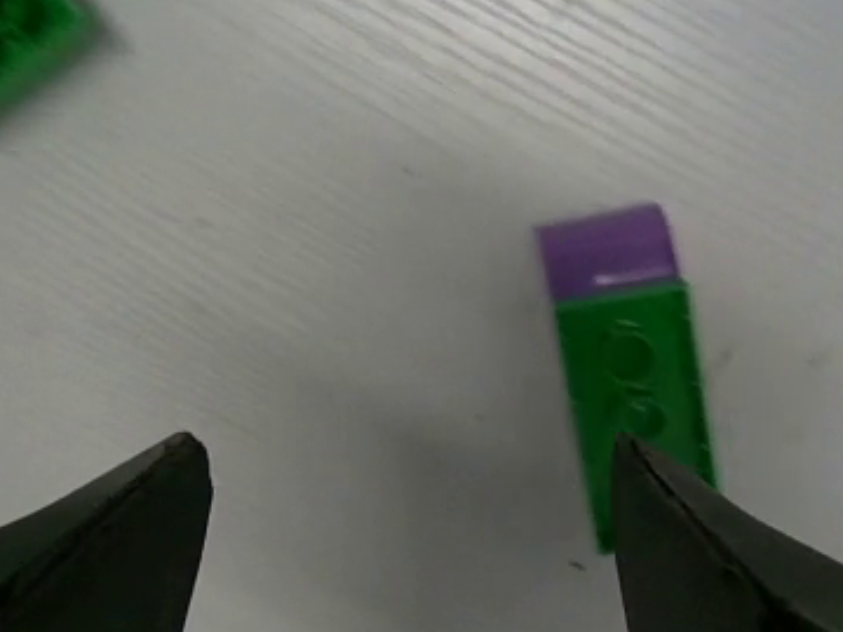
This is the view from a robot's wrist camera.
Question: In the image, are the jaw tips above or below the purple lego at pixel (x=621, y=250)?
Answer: below

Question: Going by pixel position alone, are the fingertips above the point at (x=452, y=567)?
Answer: yes

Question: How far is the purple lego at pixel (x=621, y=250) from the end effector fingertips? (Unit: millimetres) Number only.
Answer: 97

